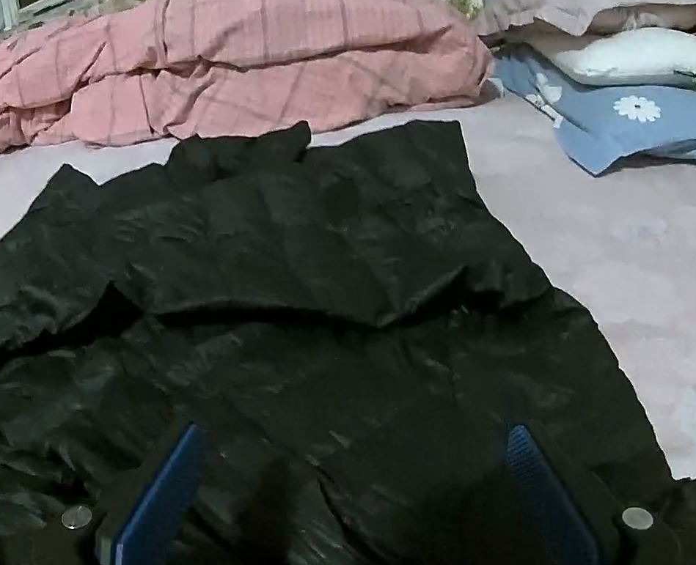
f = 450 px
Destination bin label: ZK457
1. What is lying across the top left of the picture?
A bunched-up pink checked blanket
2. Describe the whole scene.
A dark, wrinkled, slightly shiny garment or piece of fabric is spread over a pale pink bed sheet. Behind it are a bunched-up pink checked cover on the left and a pile of bedding with blue and white pieces on the right. Two blue-padded gripper fingers reach in from the bottom corners.
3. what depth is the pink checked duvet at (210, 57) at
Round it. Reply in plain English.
58 cm.
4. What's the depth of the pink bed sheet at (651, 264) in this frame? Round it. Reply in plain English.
Roughly 31 cm from the viewpoint.
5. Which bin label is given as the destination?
ZK457
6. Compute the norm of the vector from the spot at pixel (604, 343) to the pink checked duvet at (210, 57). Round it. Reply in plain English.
Roughly 62 cm.
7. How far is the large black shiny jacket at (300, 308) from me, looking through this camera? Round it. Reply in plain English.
It's about 25 cm away.
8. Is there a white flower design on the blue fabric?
Yes, the blue fabric has a white flower on it.
